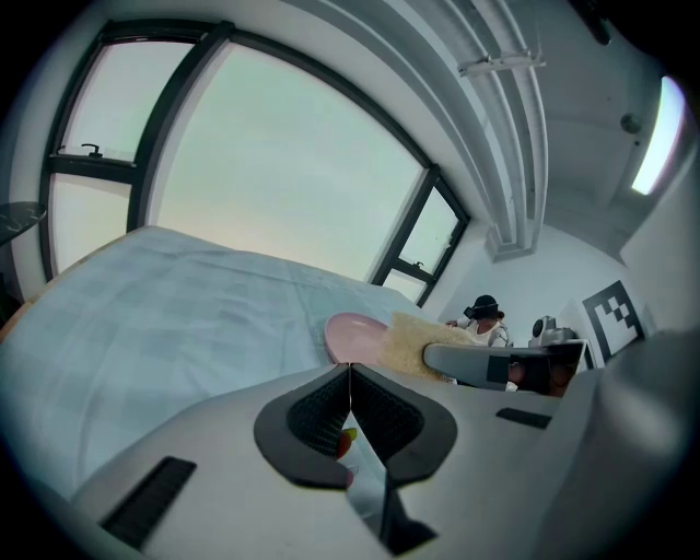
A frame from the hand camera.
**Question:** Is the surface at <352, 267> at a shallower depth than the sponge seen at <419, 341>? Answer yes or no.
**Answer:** no

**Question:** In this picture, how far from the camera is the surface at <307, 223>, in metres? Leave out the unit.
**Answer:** 0.992

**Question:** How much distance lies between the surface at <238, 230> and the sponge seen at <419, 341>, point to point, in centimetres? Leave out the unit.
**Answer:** 102.2

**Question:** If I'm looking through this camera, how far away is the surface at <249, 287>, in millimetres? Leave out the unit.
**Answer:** 390

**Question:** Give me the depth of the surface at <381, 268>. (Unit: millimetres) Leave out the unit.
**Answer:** 1375

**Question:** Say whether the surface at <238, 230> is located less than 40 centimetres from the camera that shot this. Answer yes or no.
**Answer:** no

